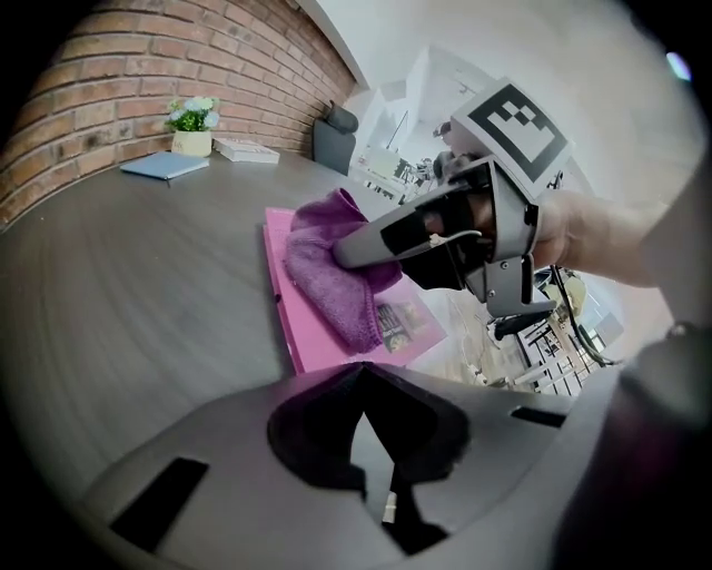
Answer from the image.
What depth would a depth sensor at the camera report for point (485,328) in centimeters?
211.8
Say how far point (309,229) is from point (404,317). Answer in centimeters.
12.5
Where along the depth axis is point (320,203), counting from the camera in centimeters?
13.7
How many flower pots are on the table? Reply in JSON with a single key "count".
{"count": 1}
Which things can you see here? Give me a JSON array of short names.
["table", "brick wall", "potted flowers", "blue notebook", "white book", "pink folder or box", "purple cloth", "hand-held gripper with a black and white marker", "person's arm", "dark chair"]
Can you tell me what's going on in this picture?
A fisheye view shows a hand-held gripper with a square black and white marker pressing a purple cloth onto a flat pink object on a grey table, with flowers, books and a brick wall behind.
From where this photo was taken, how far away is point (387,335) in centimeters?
14.1
